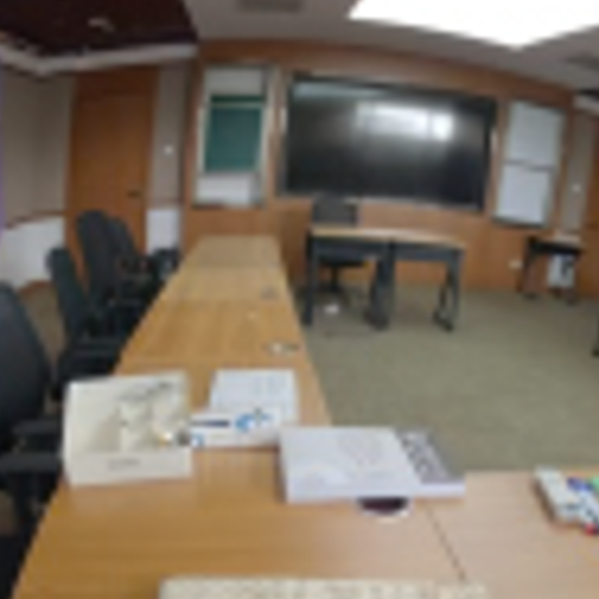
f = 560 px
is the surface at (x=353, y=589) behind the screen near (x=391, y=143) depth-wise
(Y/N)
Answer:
N
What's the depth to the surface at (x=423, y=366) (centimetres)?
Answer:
367.4 centimetres
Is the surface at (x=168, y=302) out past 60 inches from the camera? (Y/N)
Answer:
Y
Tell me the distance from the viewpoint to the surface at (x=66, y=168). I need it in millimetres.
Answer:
5748 millimetres
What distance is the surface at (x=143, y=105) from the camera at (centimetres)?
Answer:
568.9 centimetres
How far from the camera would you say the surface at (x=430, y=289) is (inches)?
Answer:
241.9 inches
